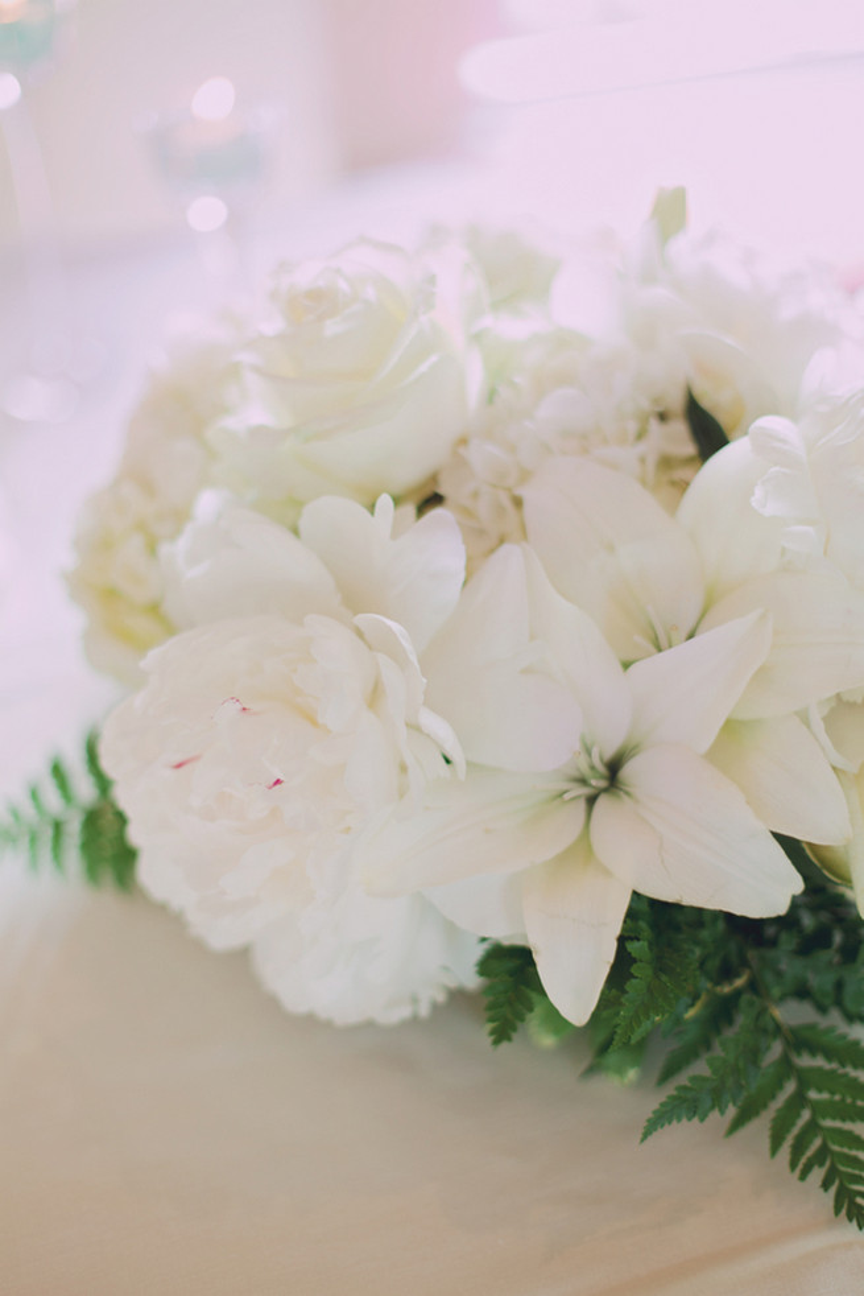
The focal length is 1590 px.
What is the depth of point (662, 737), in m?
0.457
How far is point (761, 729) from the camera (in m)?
0.460
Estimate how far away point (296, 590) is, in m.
0.481
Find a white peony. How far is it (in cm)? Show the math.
Pixel: (296, 751)
Edge pixels: (304, 514), (304, 1008)
Size in the image = 1008 − 514 = 494 px
Real size ≈ 14.5 cm
Depth = focal length × real size / size in the image = 1590 × 14.5 / 494 = 46.7 cm
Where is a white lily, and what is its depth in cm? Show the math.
Pixel: (583, 799)
Edge pixels: (528, 549), (587, 1016)
Size in the image = √((587 − 528)² + (1016 − 549)²) = 471 px
Real size ≈ 13.5 cm
Depth = focal length × real size / size in the image = 1590 × 13.5 / 471 = 45.6 cm
